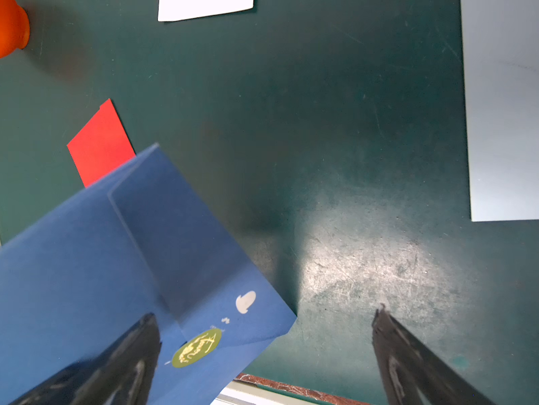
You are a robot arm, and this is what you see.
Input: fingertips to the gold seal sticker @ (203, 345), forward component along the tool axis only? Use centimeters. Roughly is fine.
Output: 2 cm
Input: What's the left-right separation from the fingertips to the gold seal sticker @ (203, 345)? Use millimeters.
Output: 36 mm to the left
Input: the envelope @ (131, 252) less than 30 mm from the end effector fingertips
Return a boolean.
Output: false
